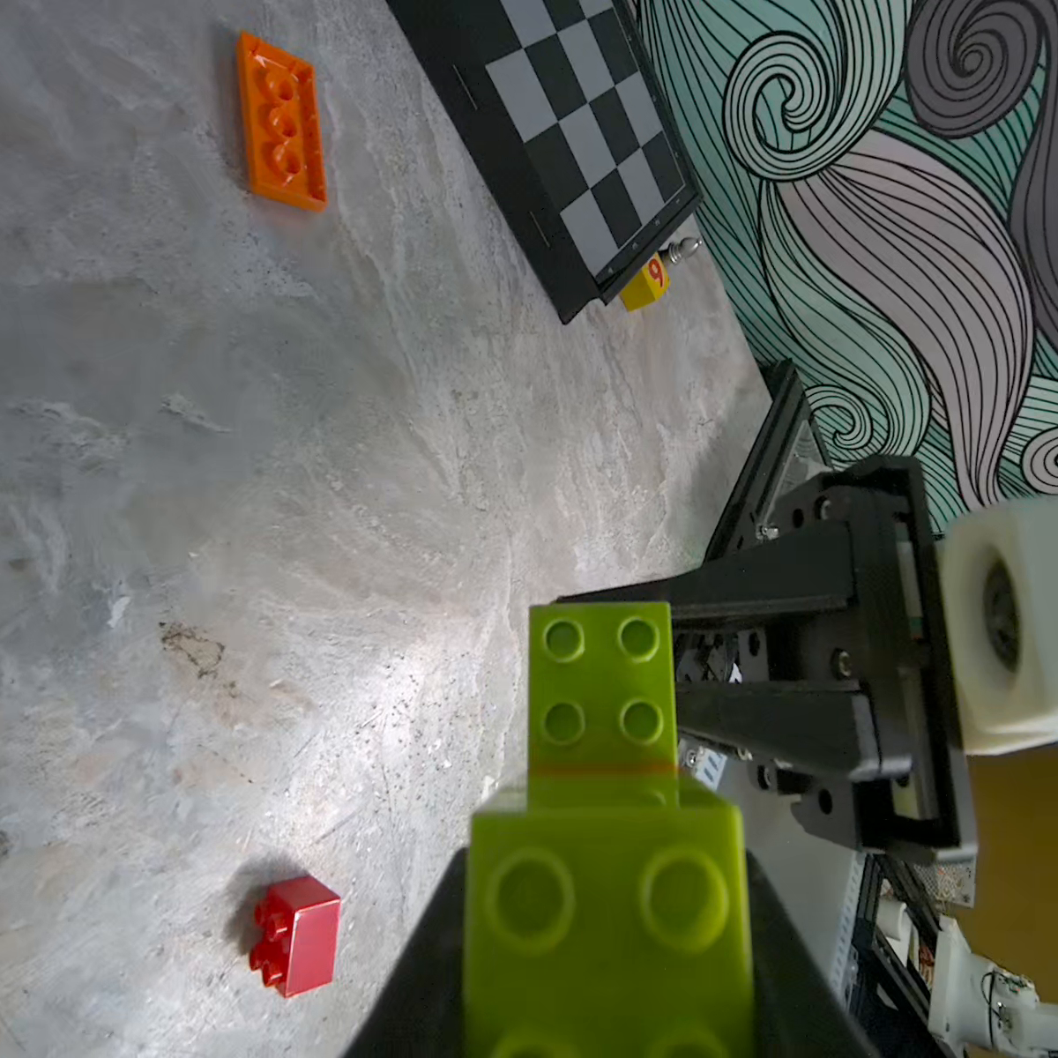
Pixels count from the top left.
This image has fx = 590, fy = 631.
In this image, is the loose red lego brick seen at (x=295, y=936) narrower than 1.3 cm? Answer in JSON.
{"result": false}
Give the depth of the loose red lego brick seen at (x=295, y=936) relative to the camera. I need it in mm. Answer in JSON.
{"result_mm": 241}
